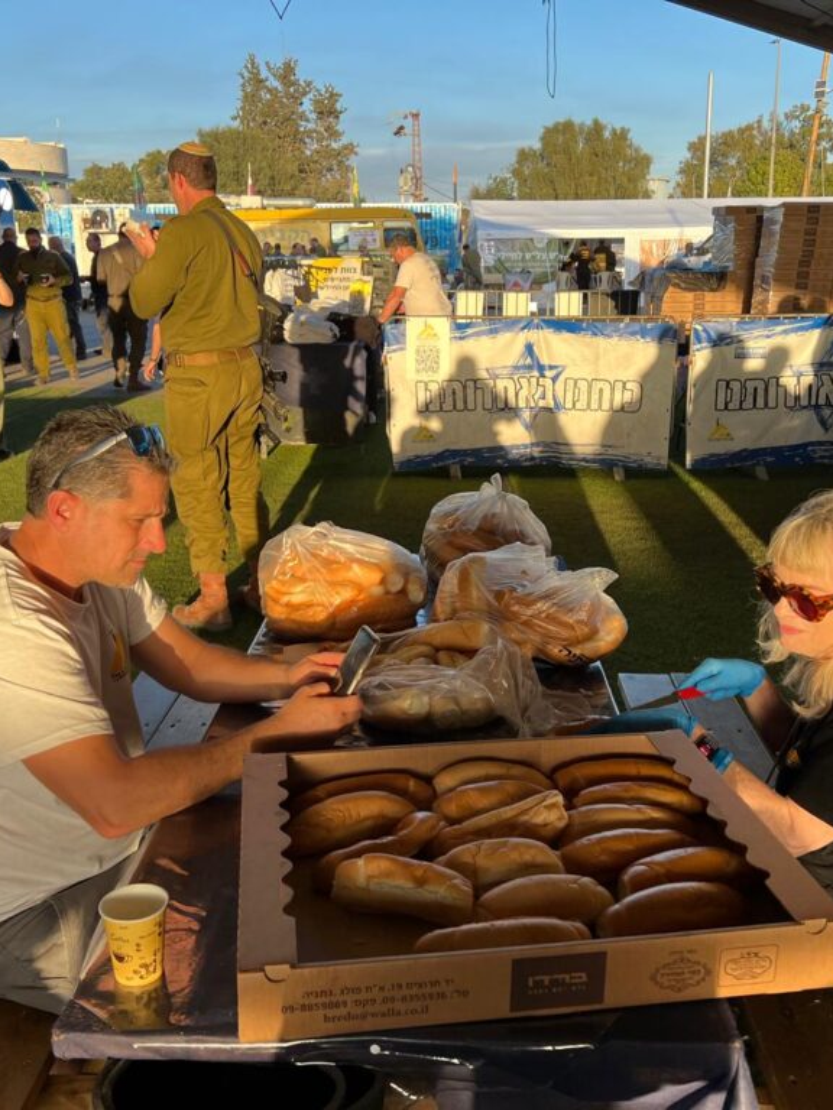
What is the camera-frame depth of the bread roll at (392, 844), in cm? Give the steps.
Edge pixels: (314, 883), (444, 822)
Real size across the line of sight ≈ 24.9 cm
Apparent size = √((444 − 314)² + (883 − 822)²) = 144 px
Focal length ≈ 1010 px
Depth = focal length × real size / apparent size = 1010 × 24.9 / 144 = 174.6 cm
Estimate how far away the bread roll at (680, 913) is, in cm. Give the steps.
Edge pixels: (598, 921), (747, 906)
Real size across the line of sight ≈ 22.9 cm
Apparent size = √((747 − 598)² + (921 − 906)²) = 150 px
Depth = focal length × real size / apparent size = 1010 × 22.9 / 150 = 154.2 cm
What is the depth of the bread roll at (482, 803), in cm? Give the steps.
Edge pixels: (444, 821), (546, 786)
Real size across the line of sight ≈ 20.1 cm
Apparent size = √((546 − 444)² + (821 − 786)²) = 108 px
Depth = focal length × real size / apparent size = 1010 × 20.1 / 108 = 188.0 cm
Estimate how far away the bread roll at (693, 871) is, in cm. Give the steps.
Edge pixels: (618, 879), (750, 865)
Real size across the line of sight ≈ 21.7 cm
Apparent size = √((750 − 618)² + (879 − 865)²) = 133 px
Depth = focal length × real size / apparent size = 1010 × 21.7 / 133 = 164.8 cm
